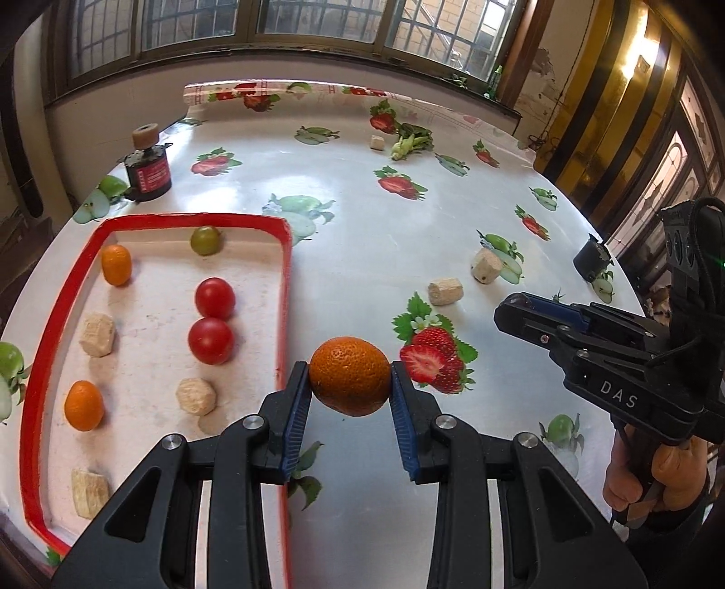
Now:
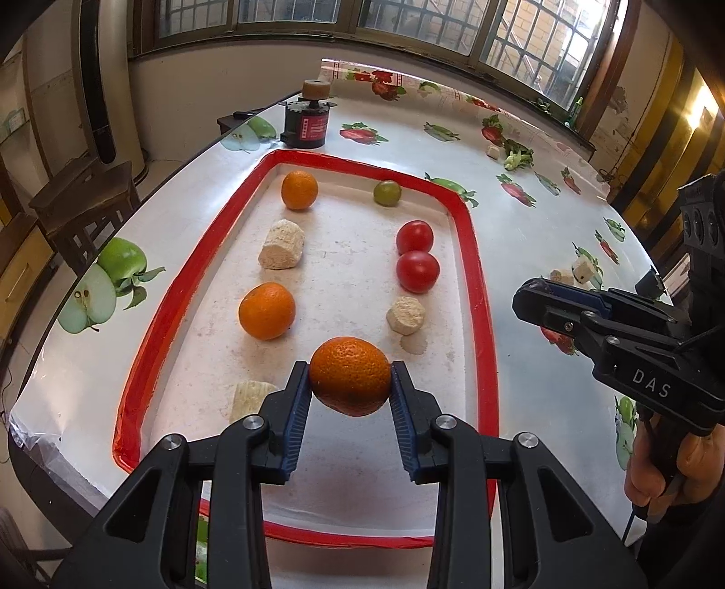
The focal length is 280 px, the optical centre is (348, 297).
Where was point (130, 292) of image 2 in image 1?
[18, 390]
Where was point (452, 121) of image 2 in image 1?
[334, 117]
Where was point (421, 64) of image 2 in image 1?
[322, 60]
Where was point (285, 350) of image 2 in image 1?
[107, 436]
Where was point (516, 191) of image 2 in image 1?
[399, 185]
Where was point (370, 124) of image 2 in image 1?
[230, 147]
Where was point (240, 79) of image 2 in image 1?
[148, 110]
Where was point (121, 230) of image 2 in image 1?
[4, 332]
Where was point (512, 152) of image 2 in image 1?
[402, 138]
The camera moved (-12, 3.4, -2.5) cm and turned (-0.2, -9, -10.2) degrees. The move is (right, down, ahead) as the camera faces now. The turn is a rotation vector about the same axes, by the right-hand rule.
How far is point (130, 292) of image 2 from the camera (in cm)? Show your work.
Match in image 1: (18, 390)
Lens distortion: too large to triangulate
Estimated depth ≈ 16.4 cm
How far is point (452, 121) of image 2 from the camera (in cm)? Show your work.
Match in image 1: (334, 117)
Lens distortion: too large to triangulate
Estimated depth ≈ 50.3 cm
